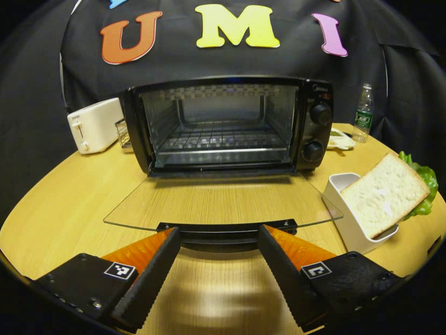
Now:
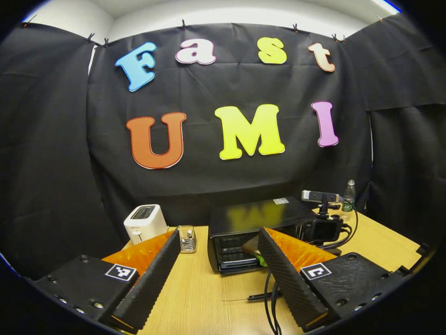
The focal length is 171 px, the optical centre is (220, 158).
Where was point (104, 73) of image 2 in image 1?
[88, 4]
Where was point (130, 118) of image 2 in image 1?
[105, 26]
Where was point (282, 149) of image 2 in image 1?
[276, 44]
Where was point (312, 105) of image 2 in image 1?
[313, 15]
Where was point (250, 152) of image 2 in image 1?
[234, 41]
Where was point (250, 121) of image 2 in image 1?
[236, 15]
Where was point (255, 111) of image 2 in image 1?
[244, 8]
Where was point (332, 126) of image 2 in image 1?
[339, 39]
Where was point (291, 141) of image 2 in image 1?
[288, 39]
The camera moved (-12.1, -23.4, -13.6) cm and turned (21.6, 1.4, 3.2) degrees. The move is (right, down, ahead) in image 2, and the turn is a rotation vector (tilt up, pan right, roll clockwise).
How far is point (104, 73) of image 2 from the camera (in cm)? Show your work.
Same point in image 1: (88, 4)
Lens distortion: too large to triangulate
Depth by eye ≈ 67.8 cm
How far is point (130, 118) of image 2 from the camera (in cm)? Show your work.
Same point in image 1: (105, 26)
Lens distortion: too large to triangulate
Depth by eye ≈ 73.0 cm
